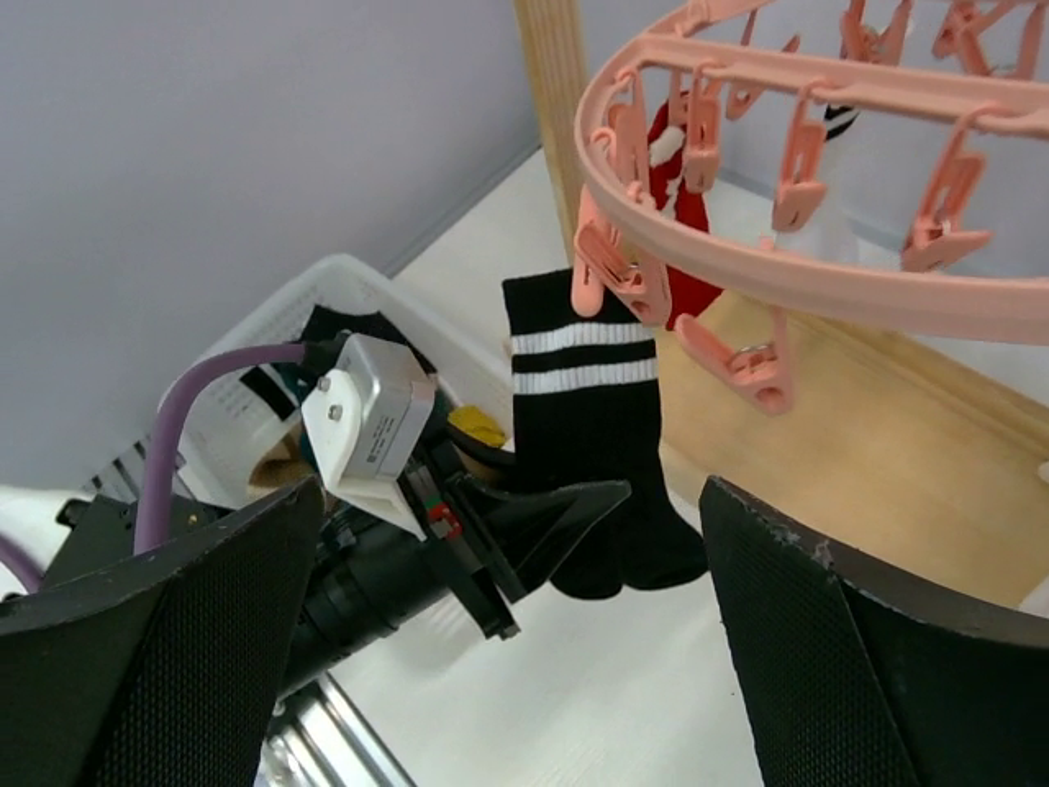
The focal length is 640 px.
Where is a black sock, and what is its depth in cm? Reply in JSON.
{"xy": [587, 422], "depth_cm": 30.8}
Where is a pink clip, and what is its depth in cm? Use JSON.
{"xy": [799, 192], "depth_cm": 24.6}
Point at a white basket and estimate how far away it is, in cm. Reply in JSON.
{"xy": [231, 427], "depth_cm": 70.7}
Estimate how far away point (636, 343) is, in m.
0.288
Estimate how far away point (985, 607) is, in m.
0.077
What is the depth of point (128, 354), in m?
0.709
